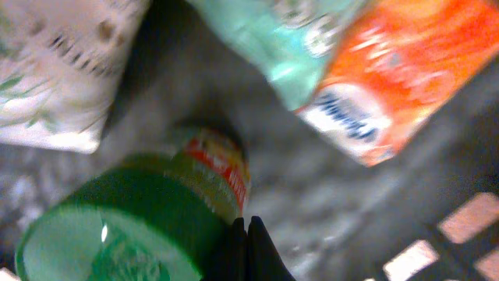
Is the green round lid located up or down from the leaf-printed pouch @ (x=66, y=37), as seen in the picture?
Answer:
Down
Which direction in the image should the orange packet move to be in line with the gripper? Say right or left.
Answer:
Left
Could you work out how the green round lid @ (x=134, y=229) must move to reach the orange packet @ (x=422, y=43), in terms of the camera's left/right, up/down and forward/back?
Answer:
Right: 3.8 inches, up: 2.4 inches, forward: 1.1 inches
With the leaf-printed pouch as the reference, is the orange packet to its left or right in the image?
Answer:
Right
